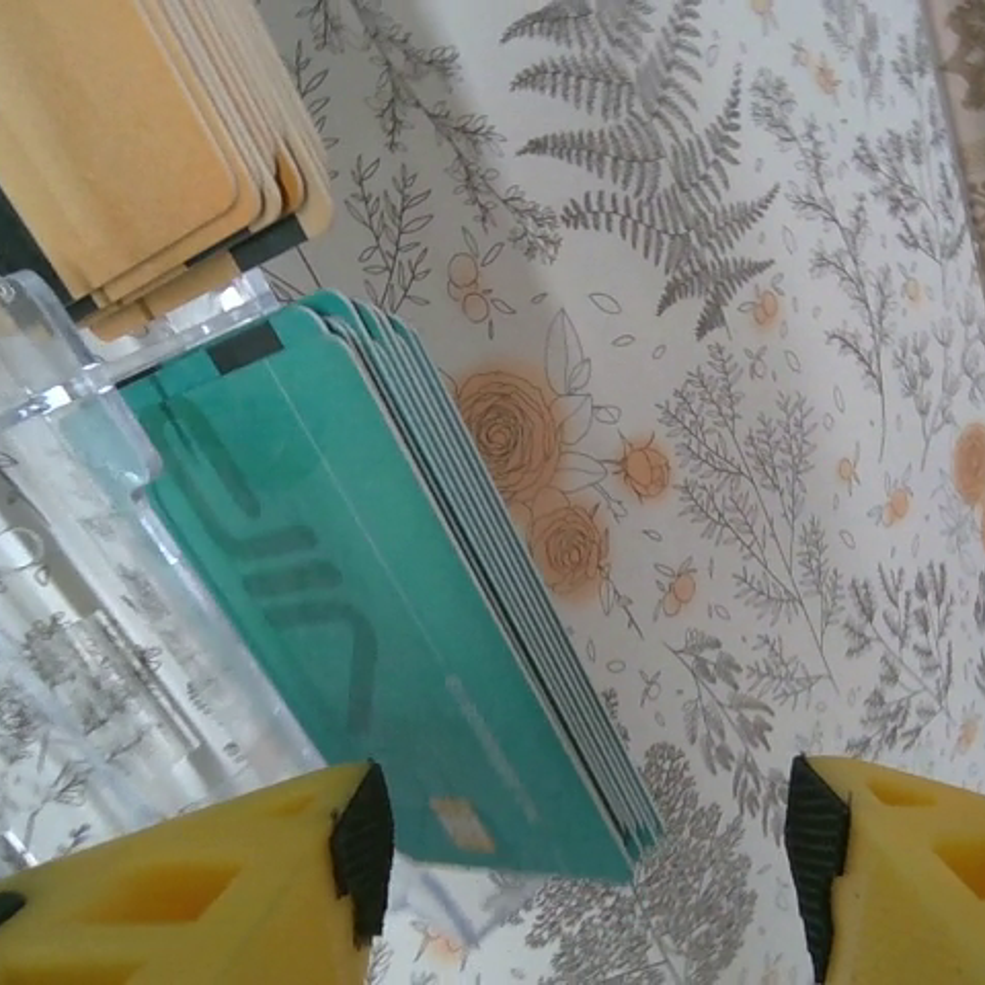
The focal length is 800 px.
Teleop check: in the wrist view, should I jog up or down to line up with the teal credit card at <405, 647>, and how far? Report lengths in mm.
8 mm up
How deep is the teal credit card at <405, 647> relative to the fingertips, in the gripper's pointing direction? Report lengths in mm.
19 mm
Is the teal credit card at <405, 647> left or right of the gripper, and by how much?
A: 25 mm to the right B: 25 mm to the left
B
